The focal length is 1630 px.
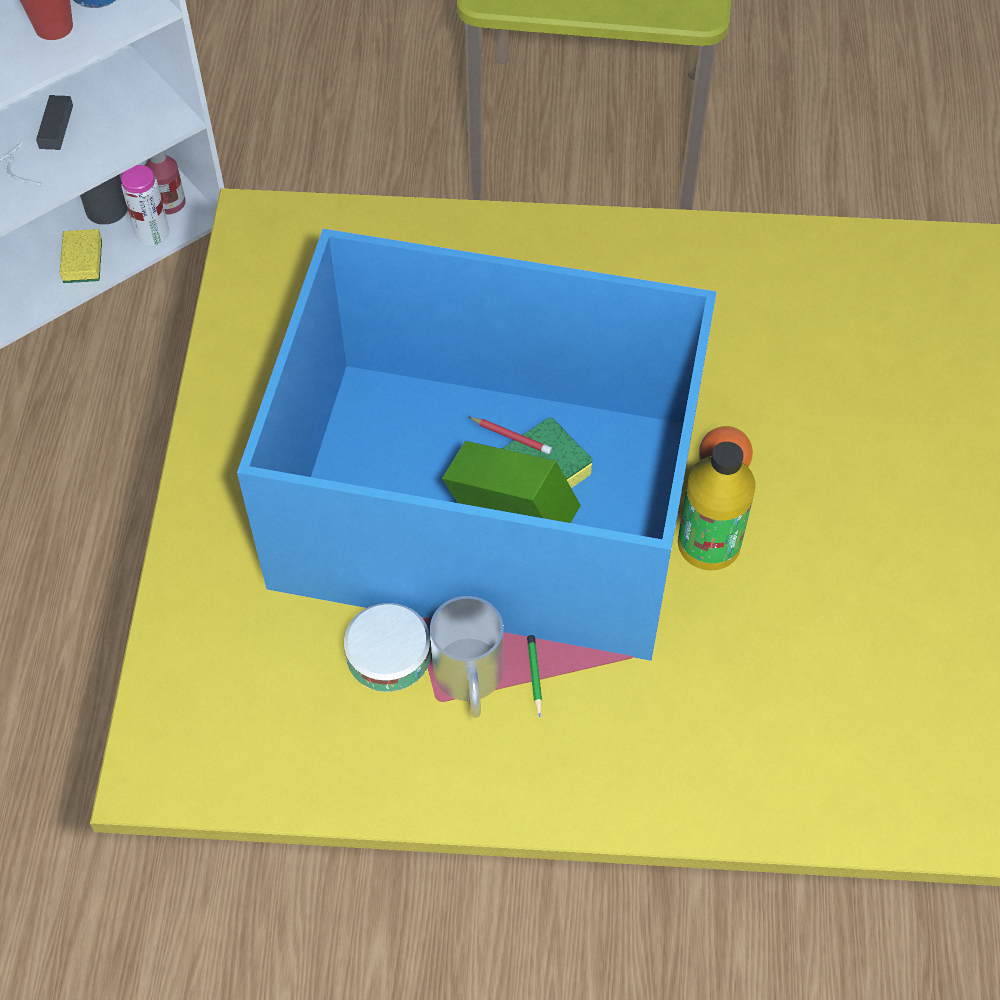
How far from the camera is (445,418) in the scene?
1.78 meters

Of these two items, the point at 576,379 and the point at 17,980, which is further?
the point at 17,980

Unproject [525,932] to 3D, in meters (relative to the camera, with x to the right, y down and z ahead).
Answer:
(0.036, 0.605, 2.280)

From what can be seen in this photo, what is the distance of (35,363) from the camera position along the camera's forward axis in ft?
9.21

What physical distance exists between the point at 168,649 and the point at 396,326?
0.42m

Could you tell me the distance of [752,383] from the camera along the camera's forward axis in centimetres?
181.2

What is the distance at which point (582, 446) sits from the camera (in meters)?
1.76

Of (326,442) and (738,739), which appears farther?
(326,442)

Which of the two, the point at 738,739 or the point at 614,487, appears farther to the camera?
the point at 614,487

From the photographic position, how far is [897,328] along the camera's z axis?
72.94 inches

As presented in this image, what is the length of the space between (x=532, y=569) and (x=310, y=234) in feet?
2.00

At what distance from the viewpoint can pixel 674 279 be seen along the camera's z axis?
189.1 centimetres

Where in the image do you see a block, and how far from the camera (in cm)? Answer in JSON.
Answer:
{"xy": [510, 483], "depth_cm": 158.8}

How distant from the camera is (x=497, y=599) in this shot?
158.9 centimetres

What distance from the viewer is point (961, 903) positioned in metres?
2.30

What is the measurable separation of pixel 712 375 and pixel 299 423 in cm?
47.5

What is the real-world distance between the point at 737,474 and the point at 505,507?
22.9cm

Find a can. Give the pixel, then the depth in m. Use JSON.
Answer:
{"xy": [387, 647], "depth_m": 1.596}

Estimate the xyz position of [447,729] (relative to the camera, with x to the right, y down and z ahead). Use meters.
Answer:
(-0.051, 0.224, 1.591)
